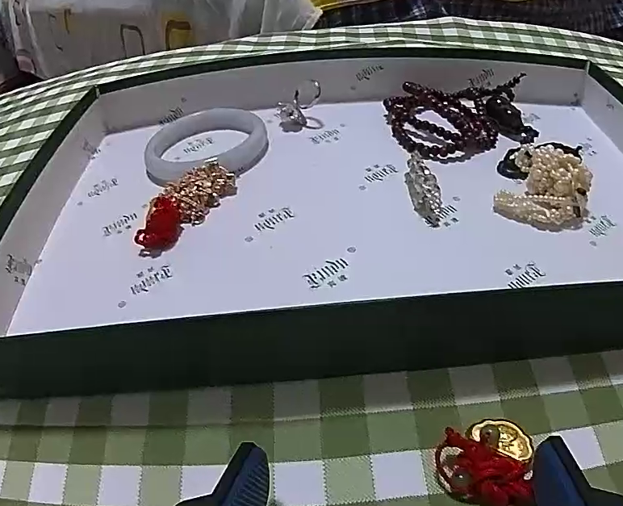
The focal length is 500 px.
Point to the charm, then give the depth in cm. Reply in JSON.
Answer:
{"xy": [489, 460], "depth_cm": 12.0}

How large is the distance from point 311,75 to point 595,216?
18.5 cm

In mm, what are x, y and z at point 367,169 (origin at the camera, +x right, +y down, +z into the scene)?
(27, -42, 244)

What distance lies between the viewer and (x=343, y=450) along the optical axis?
0.451 ft

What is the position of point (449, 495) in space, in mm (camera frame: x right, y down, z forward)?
(37, 68, 122)

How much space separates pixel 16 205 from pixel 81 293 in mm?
60

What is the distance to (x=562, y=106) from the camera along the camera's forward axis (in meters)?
0.298

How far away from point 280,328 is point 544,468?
79 millimetres

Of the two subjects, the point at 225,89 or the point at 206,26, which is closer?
the point at 225,89

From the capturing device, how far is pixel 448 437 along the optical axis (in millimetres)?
127

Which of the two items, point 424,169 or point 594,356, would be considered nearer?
point 594,356

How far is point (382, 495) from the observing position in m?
0.125

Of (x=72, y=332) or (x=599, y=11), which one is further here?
(x=599, y=11)

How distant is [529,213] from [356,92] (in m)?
0.144

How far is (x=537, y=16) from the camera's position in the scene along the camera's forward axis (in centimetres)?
86.1

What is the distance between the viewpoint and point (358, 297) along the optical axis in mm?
181

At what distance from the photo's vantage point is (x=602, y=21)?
3.559ft

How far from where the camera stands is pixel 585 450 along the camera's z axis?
0.126m
